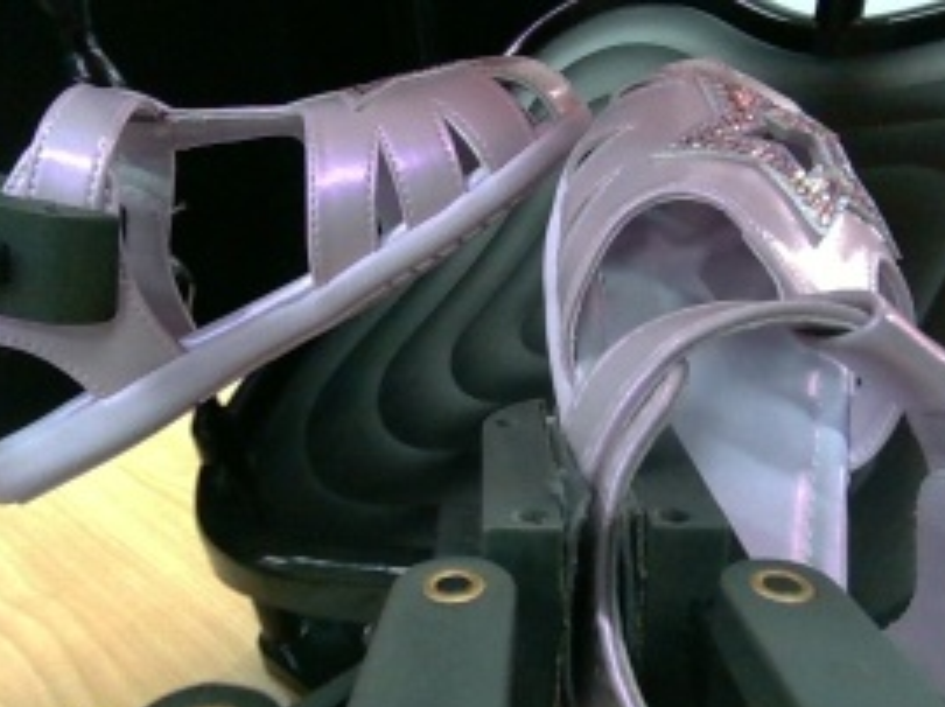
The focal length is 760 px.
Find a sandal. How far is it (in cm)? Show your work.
Position in the image: (432, 145)
Endpoints: (167, 106), (303, 338)
Size in pixels = sqrt((303 - 167)^2 + (338 - 106)^2) = 269 px
Physical size ≈ 6.4 cm
Depth = focal length * physical size / size in pixels = 760 * 6.4 / 269 = 18.1 cm
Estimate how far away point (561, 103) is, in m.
0.18
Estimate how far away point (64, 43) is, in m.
0.20
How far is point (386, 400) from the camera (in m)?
0.27
